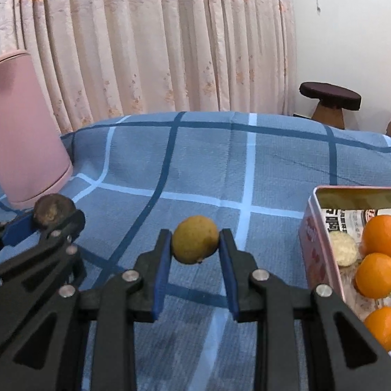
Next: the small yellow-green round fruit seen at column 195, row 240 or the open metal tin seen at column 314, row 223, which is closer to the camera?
the small yellow-green round fruit
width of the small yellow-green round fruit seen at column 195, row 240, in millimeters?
25 mm
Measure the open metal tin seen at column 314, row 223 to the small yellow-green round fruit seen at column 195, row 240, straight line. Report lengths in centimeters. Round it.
10 cm
